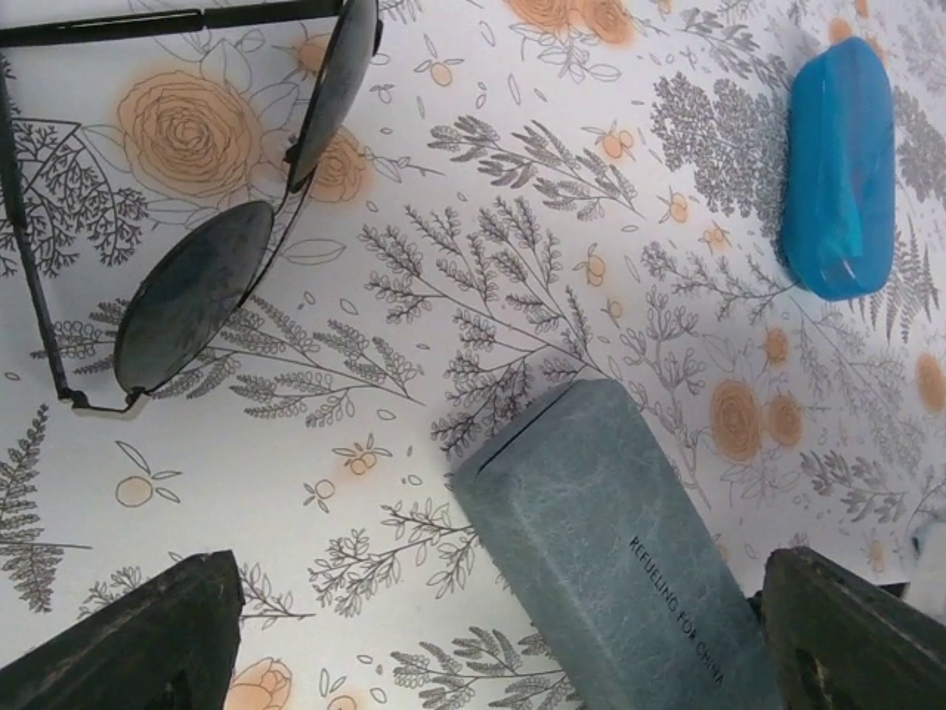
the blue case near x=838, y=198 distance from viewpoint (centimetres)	32.9
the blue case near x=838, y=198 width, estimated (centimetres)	6.0
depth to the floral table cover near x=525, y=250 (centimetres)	25.3
